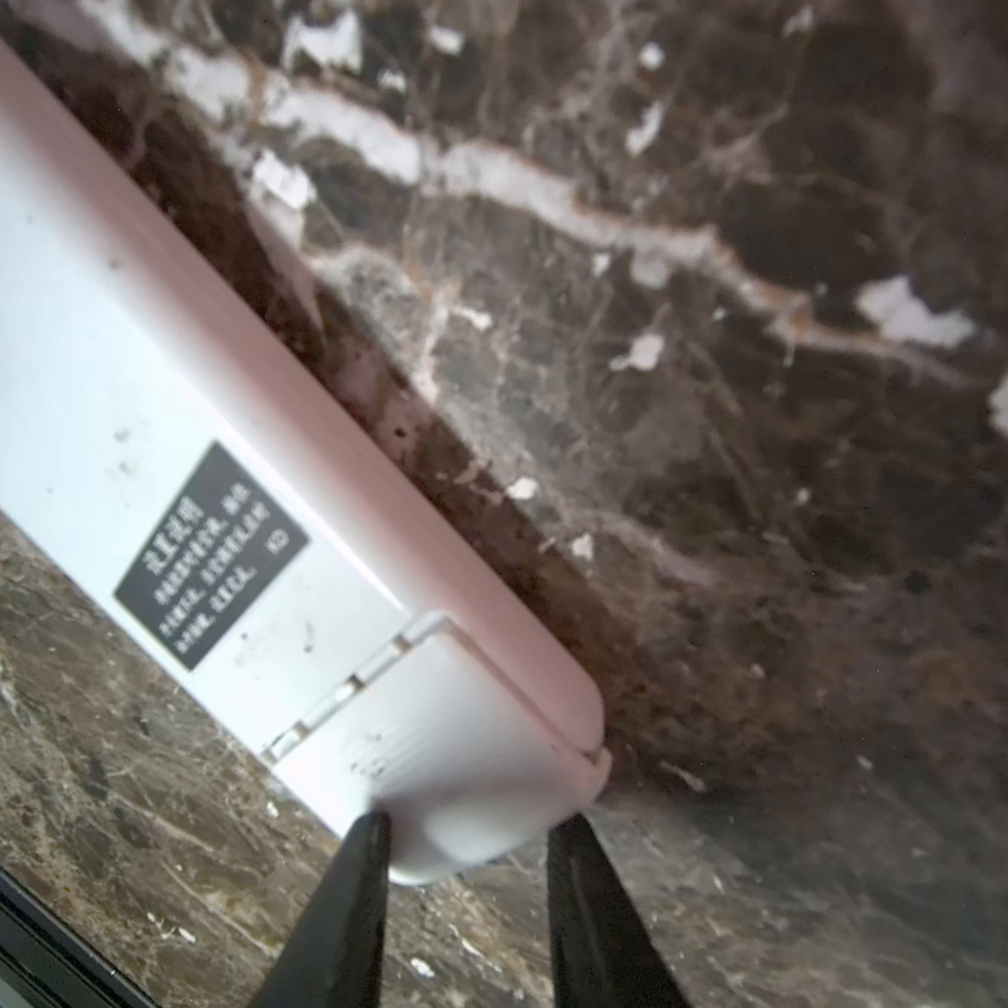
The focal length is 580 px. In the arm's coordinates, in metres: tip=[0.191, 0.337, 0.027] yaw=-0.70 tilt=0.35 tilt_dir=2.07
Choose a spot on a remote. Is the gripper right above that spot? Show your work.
Remote: at (145, 406)
Going straight down, the gripper lands at: (456, 845)
Error right in the picture: about -0.040 m
Error up in the picture: about 0.066 m
Picture right, in the arm's axes = (cos(yaw), sin(yaw)) = (cos(-0.70), sin(-0.70)) = (0.765, -0.644)
Picture up, in the arm's axes = (-sin(yaw), cos(yaw)) = (0.644, 0.765)
Move = error right * picture right + error up * picture up = -0.040 * (0.765, -0.644) + 0.066 * (0.644, 0.765) = (0.012, 0.076) m
New position = tip + move = (0.191, 0.337) + (0.012, 0.076) = (0.203, 0.413) m
Distance to move = sqrt(0.012^2 + 0.076^2) = 0.077 m
Lined up (within 0.02 m)? 0.077 >= 0.02, so no
